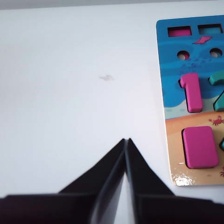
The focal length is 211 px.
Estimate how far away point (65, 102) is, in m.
0.268
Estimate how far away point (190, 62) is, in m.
0.221
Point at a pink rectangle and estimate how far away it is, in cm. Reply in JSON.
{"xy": [199, 147], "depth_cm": 18.0}
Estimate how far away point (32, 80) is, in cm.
30.6
